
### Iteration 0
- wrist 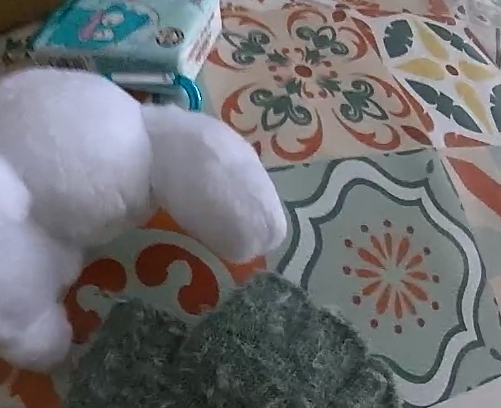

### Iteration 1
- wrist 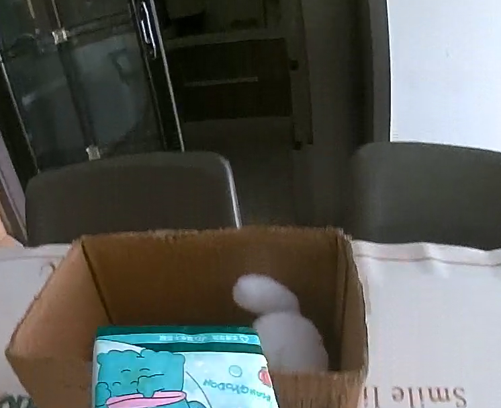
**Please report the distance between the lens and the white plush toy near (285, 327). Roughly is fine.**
315 millimetres

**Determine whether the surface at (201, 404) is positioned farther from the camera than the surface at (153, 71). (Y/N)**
N

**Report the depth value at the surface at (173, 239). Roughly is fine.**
342 millimetres

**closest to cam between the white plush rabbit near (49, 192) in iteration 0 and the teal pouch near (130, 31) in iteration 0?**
The white plush rabbit

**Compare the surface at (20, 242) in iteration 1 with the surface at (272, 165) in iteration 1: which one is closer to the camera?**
The surface at (20, 242) in iteration 1

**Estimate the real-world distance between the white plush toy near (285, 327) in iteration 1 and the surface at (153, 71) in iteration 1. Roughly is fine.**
1281 millimetres

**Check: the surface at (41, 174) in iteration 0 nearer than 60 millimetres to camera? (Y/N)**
N

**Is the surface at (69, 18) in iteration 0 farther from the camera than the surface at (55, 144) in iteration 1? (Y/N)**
N

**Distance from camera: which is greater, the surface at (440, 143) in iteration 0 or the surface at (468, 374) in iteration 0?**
The surface at (440, 143) in iteration 0

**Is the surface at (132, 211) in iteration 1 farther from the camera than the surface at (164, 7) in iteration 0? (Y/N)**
Y

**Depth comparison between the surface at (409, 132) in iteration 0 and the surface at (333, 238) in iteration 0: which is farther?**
The surface at (409, 132) in iteration 0

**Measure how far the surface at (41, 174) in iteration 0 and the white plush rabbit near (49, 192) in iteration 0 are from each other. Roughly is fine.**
5 millimetres

